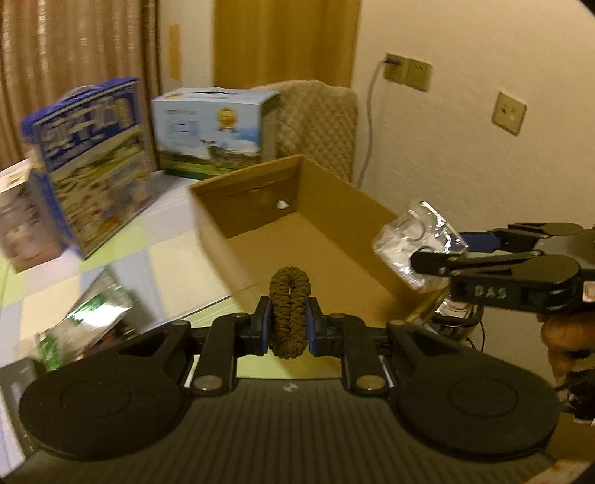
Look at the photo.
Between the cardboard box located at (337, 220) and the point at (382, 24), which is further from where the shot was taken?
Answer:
point at (382, 24)
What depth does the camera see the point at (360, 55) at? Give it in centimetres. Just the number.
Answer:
72.2
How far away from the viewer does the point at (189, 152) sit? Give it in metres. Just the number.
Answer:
0.571
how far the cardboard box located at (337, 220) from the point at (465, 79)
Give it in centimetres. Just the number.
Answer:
53.5
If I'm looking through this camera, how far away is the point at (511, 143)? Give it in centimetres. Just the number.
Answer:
50.3
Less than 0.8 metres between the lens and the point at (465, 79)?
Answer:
yes
